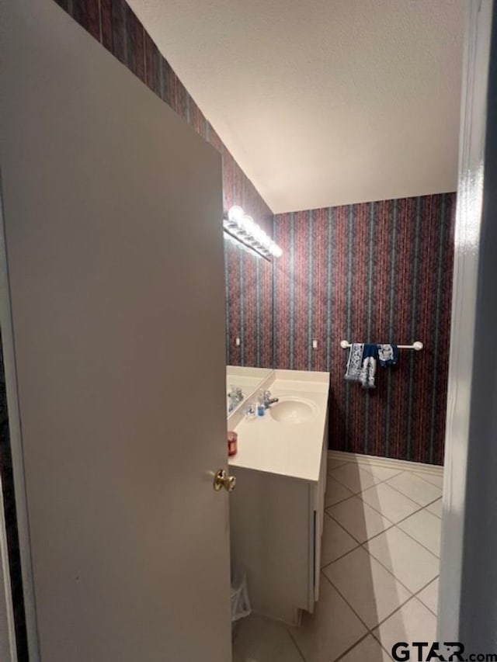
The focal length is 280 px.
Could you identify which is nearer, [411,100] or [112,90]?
[112,90]

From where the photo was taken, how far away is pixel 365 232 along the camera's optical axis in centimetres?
244

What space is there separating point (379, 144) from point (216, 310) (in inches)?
56.4

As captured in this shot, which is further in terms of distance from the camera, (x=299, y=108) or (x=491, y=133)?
(x=299, y=108)

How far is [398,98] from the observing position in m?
1.21

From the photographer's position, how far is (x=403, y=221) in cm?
235

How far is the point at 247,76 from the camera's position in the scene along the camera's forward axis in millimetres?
1083

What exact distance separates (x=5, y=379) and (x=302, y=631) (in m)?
1.73

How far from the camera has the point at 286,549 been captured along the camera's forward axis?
4.14ft

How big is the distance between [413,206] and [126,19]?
7.50 ft

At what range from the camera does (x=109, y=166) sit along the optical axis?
1.65 ft

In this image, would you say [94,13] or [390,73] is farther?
[390,73]

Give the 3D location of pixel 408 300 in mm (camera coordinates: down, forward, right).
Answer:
(-258, 2385, 1365)

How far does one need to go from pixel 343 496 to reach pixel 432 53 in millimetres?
2574

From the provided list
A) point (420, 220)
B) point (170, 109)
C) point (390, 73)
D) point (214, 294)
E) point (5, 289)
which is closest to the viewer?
point (5, 289)

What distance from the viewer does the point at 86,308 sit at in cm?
47

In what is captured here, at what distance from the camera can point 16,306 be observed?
372 millimetres

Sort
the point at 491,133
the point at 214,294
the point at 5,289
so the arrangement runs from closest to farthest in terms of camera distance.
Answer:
the point at 491,133 → the point at 5,289 → the point at 214,294

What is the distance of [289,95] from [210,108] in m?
0.35

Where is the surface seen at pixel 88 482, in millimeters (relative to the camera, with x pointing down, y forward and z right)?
(258, 477, -273)

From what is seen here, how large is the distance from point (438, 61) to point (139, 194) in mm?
1251

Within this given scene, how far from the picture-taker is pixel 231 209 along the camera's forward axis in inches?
60.6

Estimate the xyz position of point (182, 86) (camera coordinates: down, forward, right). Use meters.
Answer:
(-0.97, 1.11, -0.26)
